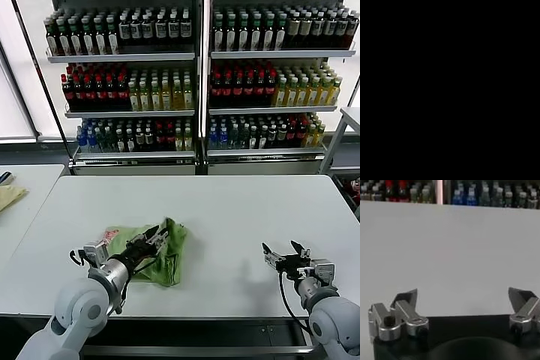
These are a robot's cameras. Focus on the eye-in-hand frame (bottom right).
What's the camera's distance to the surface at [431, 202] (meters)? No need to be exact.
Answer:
1.44 m.
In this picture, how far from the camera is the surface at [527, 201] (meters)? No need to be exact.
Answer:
1.34 m.
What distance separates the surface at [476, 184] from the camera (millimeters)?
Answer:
1497 mm.
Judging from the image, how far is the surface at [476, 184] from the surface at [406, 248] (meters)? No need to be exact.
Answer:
1.21 m.
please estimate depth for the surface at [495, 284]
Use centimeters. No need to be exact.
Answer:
35 cm.
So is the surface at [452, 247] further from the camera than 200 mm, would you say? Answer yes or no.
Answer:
Yes.
